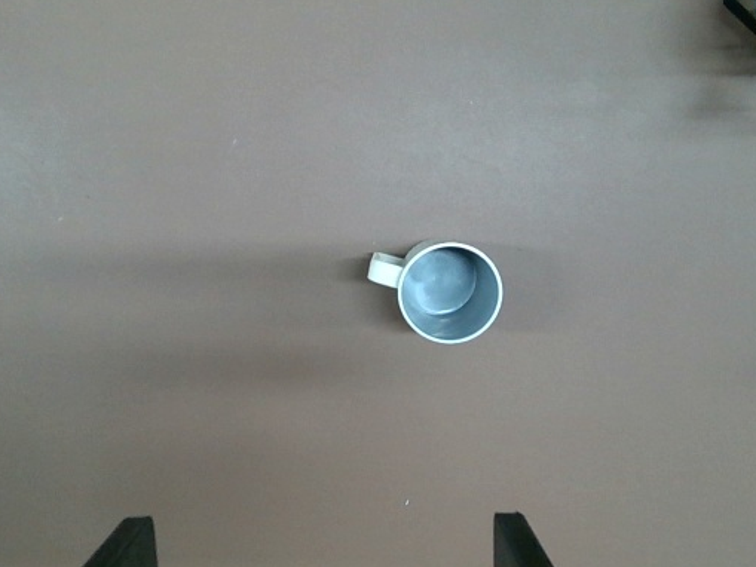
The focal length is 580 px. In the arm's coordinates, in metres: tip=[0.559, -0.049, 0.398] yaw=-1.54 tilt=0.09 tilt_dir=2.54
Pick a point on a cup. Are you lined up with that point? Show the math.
Cup: at (447, 285)
Spot straight below the gripper: (370, 299)
Gap right in the image ~ 0.072 m
Gap up in the image ~ 0.014 m
Image right, in the arm's axes = (cos(yaw), sin(yaw)) = (cos(-1.54), sin(-1.54)) = (0.031, -1.000)
Image up, in the arm's axes = (-sin(yaw), cos(yaw)) = (1.000, 0.031)
Move = gap right * image right + gap up * image up = 0.072 * (0.031, -1.000) + 0.014 * (1.000, 0.031) = (0.016, -0.072) m
Goal = tip + move = (0.559, -0.049) + (0.016, -0.072) = (0.575, -0.121) m
Length of the move = sqrt(0.016**2 + (-0.072)**2) = 0.074 m
Lined up (within 0.02 m)? 0.074 >= 0.02, so no
